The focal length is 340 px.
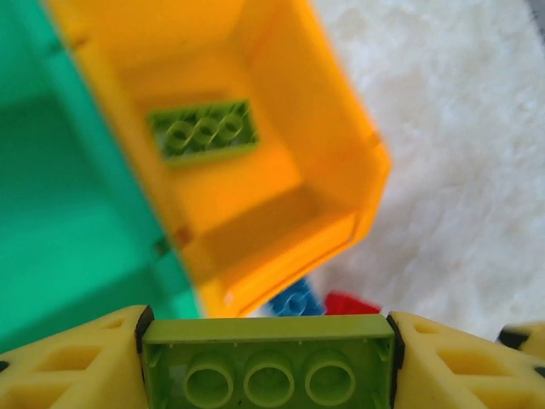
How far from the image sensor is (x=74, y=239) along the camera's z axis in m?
0.19

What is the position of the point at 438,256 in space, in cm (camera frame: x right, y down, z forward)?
(14.7, 4.2, 28.4)

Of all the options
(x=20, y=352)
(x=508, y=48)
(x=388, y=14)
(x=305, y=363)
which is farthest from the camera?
(x=508, y=48)

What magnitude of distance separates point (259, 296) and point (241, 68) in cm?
15.9

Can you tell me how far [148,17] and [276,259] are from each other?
0.15 m

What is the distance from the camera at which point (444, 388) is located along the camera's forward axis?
0.06 metres

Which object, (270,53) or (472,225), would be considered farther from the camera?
(472,225)

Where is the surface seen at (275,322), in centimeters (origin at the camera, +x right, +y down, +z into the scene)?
(0.2, 3.1, 9.1)

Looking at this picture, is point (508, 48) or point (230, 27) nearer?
point (230, 27)

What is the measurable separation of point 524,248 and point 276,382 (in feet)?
1.12

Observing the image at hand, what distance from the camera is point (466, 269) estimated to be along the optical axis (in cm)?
29.3

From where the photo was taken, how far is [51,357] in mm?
70

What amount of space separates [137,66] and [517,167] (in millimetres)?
362

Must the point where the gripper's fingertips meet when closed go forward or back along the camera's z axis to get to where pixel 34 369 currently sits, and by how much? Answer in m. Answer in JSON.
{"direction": "back", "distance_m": 0.029}

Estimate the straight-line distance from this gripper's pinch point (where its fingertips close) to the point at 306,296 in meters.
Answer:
0.12

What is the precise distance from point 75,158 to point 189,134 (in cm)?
6.8

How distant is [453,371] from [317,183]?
179 millimetres

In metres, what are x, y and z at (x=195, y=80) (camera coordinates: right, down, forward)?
(-0.048, -0.086, 0.226)

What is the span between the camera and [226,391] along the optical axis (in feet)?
0.29

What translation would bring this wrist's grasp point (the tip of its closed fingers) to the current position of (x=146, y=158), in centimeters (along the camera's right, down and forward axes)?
(-4.9, -5.4, 4.1)

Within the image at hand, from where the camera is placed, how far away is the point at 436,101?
30.9cm

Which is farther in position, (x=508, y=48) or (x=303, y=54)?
(x=508, y=48)

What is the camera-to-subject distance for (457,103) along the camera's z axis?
319 mm

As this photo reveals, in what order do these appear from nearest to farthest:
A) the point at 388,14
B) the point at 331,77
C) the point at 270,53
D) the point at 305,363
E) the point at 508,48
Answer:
the point at 305,363 < the point at 331,77 < the point at 270,53 < the point at 388,14 < the point at 508,48

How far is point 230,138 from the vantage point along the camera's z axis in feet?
0.68

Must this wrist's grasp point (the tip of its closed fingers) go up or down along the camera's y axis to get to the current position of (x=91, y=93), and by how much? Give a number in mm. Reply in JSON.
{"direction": "up", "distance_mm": 79}

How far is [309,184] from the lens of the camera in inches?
9.57
